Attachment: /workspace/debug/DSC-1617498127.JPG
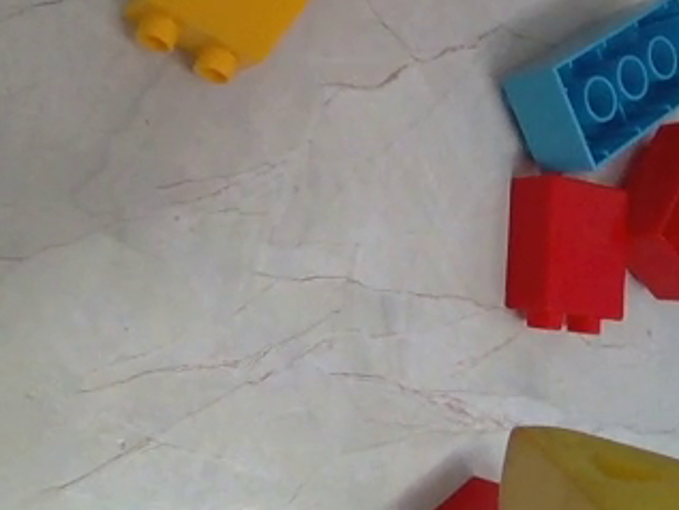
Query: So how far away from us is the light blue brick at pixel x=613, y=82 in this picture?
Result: Close to 9.8 in.
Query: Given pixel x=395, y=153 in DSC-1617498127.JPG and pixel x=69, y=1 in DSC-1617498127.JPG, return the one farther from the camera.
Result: I think pixel x=395, y=153 in DSC-1617498127.JPG.
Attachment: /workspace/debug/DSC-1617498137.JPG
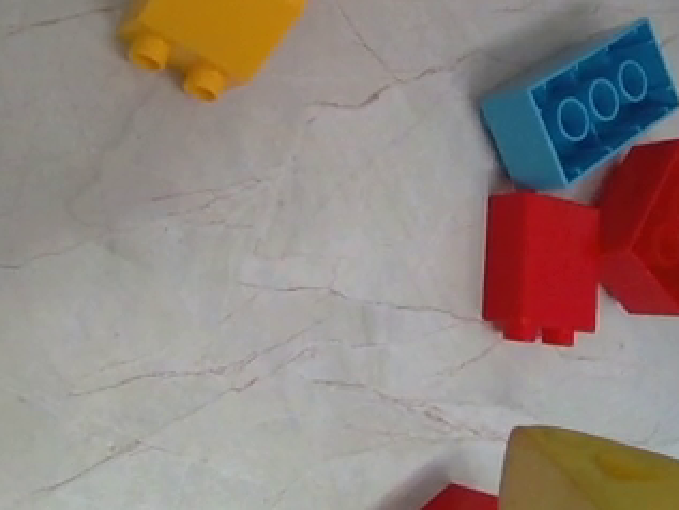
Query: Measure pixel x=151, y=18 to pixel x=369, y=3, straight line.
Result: Best guess: 3.1 in.
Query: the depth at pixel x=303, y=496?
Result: I'd say 8.8 in.
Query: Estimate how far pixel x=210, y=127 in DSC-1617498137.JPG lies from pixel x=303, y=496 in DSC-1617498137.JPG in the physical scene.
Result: Straight line: 3.8 in.
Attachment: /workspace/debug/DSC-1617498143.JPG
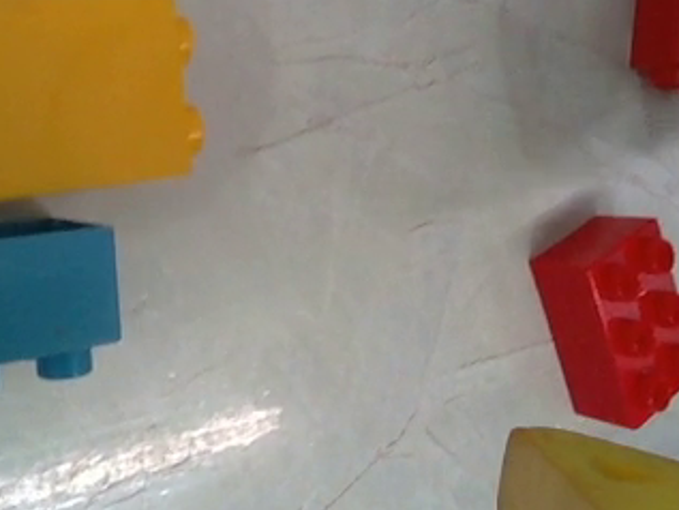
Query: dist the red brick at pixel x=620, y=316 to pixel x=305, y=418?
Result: Looks like 3.6 in.
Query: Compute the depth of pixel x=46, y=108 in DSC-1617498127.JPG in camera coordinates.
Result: Roughly 7.0 in from the viewpoint.
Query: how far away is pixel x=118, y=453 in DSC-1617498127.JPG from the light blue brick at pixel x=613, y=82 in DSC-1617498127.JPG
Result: Estimated: 6.7 in.
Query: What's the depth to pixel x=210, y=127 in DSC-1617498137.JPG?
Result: The camera is 8.3 in from pixel x=210, y=127 in DSC-1617498137.JPG.
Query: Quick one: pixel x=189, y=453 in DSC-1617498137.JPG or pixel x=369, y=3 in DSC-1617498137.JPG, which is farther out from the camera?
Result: Farther: pixel x=369, y=3 in DSC-1617498137.JPG
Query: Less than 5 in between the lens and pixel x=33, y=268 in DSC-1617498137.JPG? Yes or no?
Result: No.
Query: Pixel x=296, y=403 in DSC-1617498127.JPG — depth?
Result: About 8.4 in from the camera.
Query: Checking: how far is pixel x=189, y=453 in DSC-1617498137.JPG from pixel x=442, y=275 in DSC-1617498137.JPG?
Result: That's roughly 3.6 in.
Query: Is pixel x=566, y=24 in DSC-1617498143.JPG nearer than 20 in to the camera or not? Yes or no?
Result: Yes.
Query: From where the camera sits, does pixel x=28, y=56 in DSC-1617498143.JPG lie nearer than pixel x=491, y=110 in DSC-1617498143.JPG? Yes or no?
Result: Yes.
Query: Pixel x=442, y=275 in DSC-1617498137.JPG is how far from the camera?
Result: Depth: 10.0 in.
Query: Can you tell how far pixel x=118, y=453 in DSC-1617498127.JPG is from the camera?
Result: I'd say 7.4 in.
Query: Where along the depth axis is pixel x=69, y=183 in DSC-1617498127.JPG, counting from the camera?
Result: The camera is 7.1 in from pixel x=69, y=183 in DSC-1617498127.JPG.
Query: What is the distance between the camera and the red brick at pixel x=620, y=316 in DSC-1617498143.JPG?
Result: The camera is 9.2 in from the red brick at pixel x=620, y=316 in DSC-1617498143.JPG.
